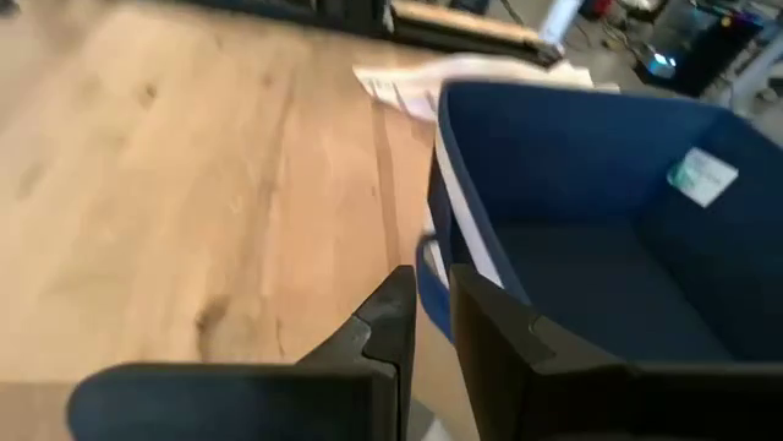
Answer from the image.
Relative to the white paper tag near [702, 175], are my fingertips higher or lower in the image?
lower
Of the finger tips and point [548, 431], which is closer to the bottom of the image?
point [548, 431]
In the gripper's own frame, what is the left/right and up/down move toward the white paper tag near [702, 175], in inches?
right 10.5 inches, down 1.1 inches
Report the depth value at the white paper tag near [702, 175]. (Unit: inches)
13.7 inches
